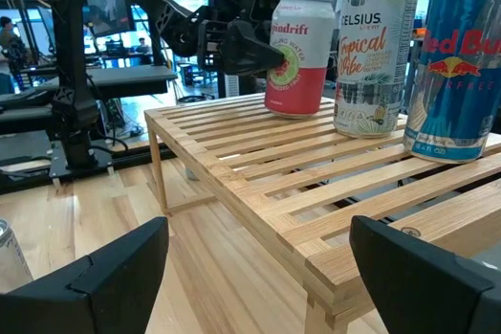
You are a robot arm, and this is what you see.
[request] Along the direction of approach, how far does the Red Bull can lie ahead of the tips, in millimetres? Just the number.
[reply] 109
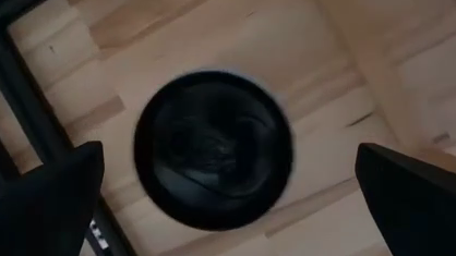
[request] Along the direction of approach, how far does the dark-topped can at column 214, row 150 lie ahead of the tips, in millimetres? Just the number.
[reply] 12
